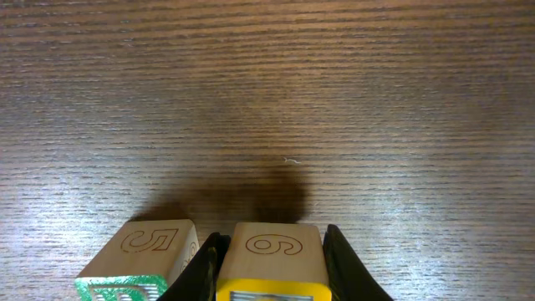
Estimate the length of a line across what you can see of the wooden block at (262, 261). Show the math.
Physical size ≈ 2.8 cm
Opposite edges: (223, 261), (324, 261)
Size in pixels = 324 - 223 = 101 px
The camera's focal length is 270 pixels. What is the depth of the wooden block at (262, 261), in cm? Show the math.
Depth = focal length · physical size / size in pixels = 270 · 2.8 / 101 = 7.5 cm
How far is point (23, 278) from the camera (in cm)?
12.7
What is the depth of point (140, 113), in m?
0.100
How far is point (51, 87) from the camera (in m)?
0.099
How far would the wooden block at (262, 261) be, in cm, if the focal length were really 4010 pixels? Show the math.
Depth = focal length · physical size / size in pixels = 4010 · 2.8 / 101 = 111.2 cm
